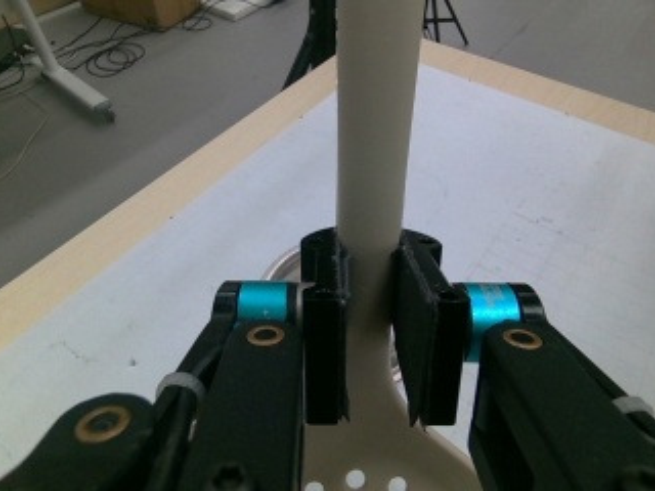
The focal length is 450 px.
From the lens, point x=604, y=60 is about 1.90 meters away.
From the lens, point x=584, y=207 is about 0.44 meters away.
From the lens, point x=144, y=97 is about 1.67 meters away.
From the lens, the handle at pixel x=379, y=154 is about 0.09 meters away.
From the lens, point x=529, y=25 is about 2.10 meters away.
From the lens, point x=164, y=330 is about 0.35 meters away.
